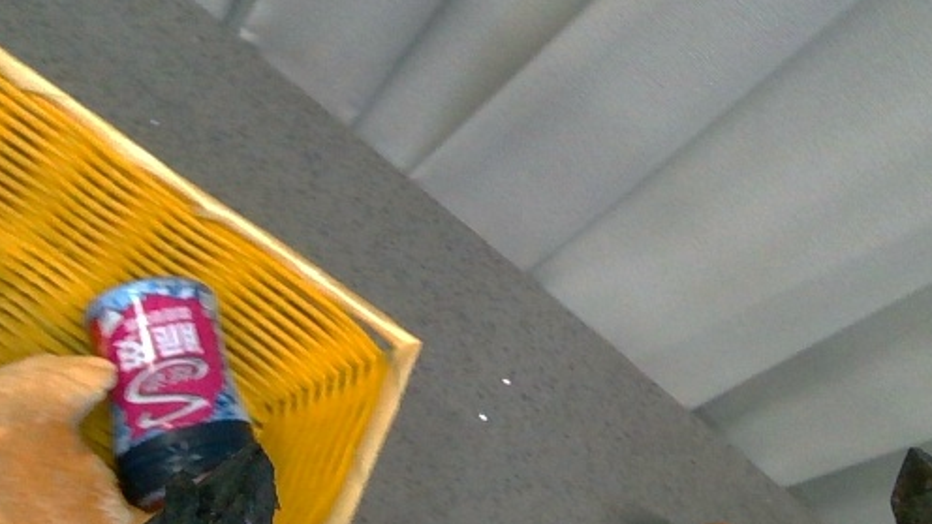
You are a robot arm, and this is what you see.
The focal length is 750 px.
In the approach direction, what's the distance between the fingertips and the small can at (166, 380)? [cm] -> Approximately 14.3 cm.
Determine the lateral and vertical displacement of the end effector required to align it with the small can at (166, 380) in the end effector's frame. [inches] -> 5.2 in to the left; 3.1 in down.
